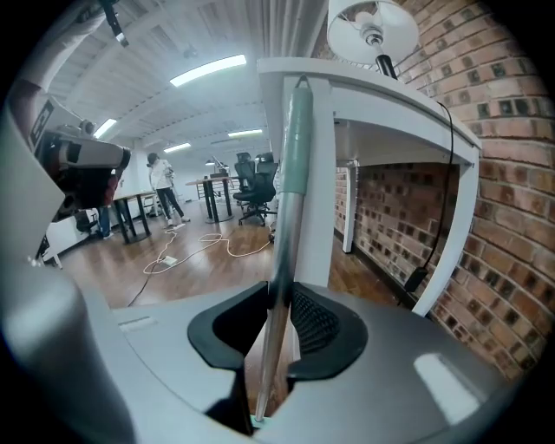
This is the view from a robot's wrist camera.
The real-world distance between pixel [339, 106] and pixel [368, 175] is approximately 82.7 cm.
From pixel [315, 134] to pixel [257, 250] it is 115.9 cm.
Pixel [268, 170] and pixel [187, 244] differ in depth, and the closer of them is pixel [187, 244].
Along the depth axis, pixel [187, 159] lies beyond pixel [315, 134] by 441.0 cm.
The depth of pixel [339, 106] is 10.8 cm.
The distance from the camera to pixel [257, 250] is 118.1 cm.
The distance from pixel [268, 170] to pixel [187, 244] is 158.9 cm.
